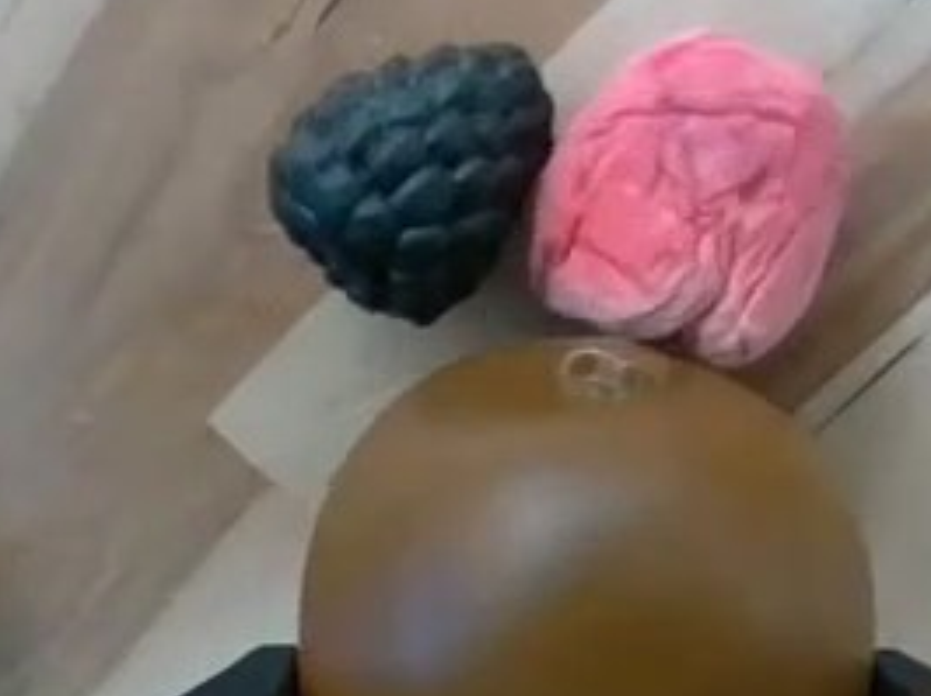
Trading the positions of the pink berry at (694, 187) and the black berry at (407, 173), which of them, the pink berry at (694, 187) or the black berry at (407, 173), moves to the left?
The pink berry
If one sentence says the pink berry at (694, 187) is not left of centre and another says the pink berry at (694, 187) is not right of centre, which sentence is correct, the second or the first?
The first
